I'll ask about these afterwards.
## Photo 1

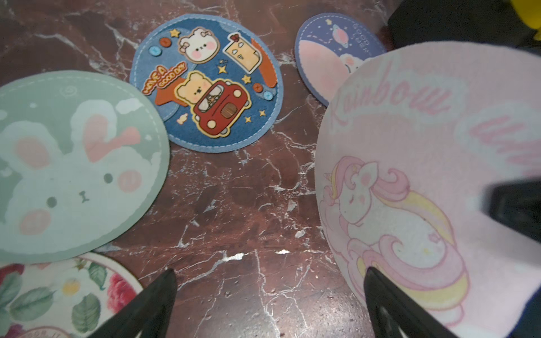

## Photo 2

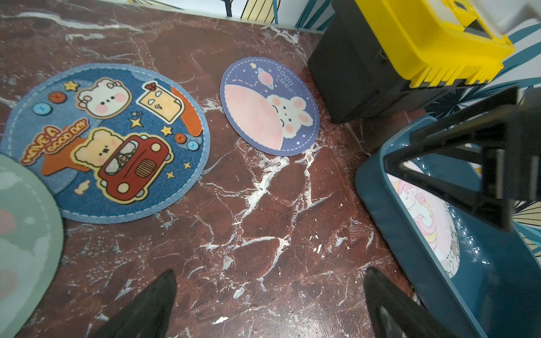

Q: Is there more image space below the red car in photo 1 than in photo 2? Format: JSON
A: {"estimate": "yes"}
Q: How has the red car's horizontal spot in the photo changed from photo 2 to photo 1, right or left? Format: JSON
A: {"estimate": "right"}
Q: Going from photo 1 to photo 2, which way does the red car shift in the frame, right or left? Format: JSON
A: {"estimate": "left"}
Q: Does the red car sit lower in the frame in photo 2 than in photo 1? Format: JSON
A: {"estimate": "yes"}
